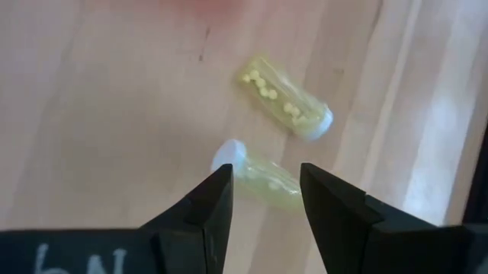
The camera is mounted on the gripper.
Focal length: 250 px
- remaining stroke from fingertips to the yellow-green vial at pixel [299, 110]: 5.6 centimetres.
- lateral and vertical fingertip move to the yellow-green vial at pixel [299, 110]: Right 2.5 centimetres, then up 1.7 centimetres.
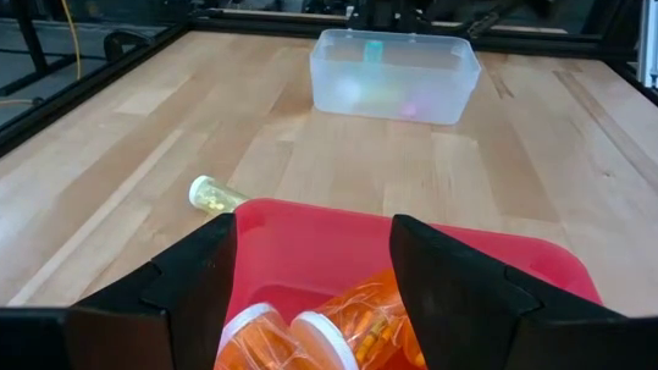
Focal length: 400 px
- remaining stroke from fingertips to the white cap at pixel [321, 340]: 4.9 centimetres.
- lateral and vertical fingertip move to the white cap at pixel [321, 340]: Right 1.0 centimetres, then down 8.3 centimetres.
